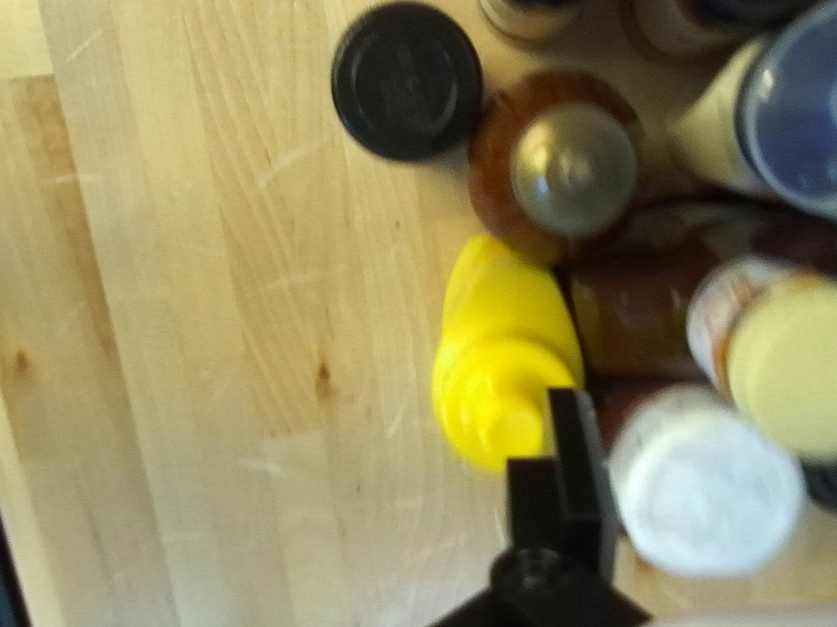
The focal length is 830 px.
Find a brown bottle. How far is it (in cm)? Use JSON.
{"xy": [557, 135], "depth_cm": 20.3}
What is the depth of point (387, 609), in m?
0.41
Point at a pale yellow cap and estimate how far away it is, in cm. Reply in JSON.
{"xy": [821, 358], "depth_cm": 17.4}
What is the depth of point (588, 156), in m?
0.20
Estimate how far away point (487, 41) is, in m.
0.34
